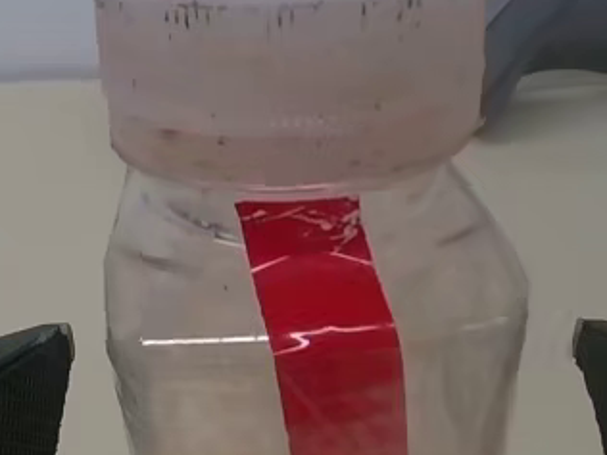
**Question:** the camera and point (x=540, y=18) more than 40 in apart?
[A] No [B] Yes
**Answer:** [A] No

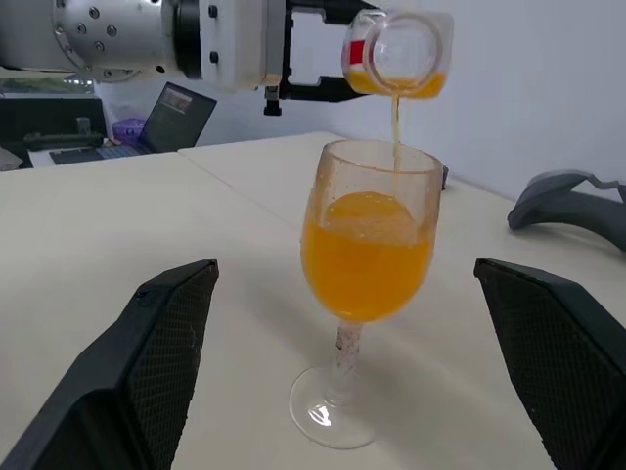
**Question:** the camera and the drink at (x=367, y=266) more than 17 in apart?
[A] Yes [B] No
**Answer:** [B] No

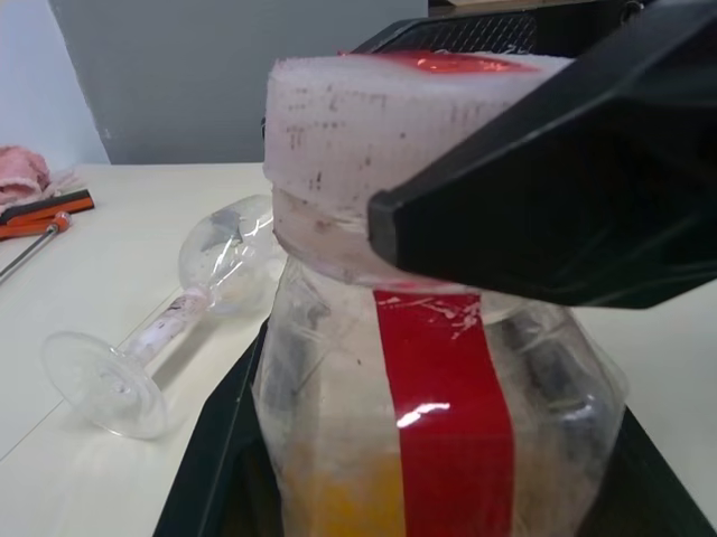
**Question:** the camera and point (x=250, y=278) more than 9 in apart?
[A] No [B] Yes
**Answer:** [B] Yes

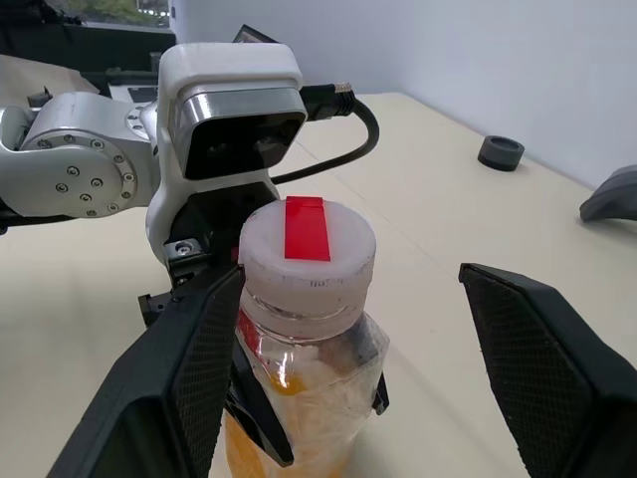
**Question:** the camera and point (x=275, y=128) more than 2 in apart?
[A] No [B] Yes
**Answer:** [B] Yes

